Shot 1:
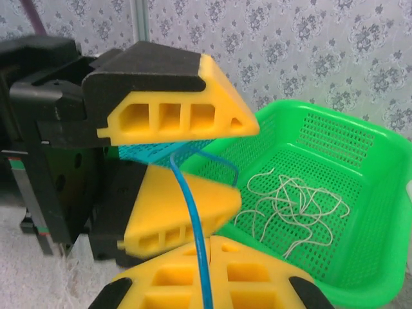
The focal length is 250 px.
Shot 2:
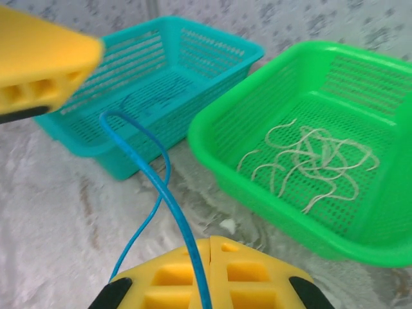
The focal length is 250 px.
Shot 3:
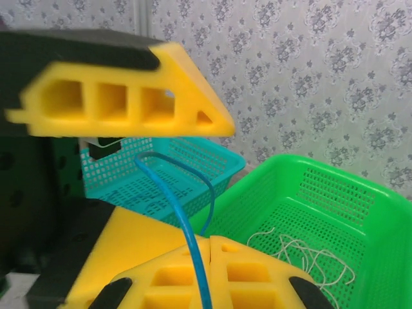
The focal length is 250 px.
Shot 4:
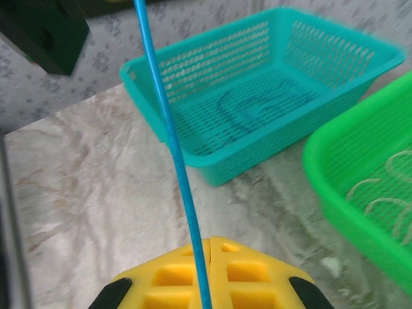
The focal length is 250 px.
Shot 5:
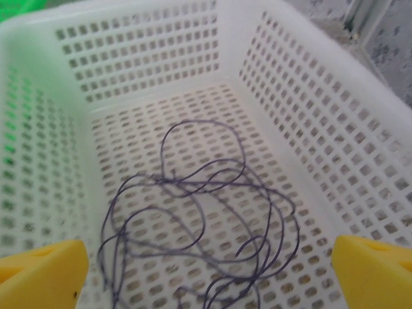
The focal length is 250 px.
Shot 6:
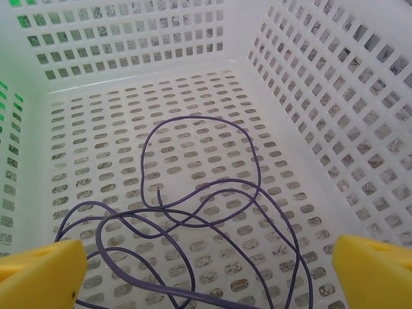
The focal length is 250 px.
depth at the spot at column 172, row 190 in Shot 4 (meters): 0.360
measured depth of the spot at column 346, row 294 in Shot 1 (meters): 0.216
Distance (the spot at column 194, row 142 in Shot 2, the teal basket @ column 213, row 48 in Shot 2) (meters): 0.291
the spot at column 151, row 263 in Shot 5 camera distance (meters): 0.204
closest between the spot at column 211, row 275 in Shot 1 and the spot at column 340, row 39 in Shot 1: spot at column 211, row 275 in Shot 1
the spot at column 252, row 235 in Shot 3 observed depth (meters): 0.439
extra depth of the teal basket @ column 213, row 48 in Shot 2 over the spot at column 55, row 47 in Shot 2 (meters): 0.387
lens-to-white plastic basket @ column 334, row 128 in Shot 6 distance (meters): 0.169
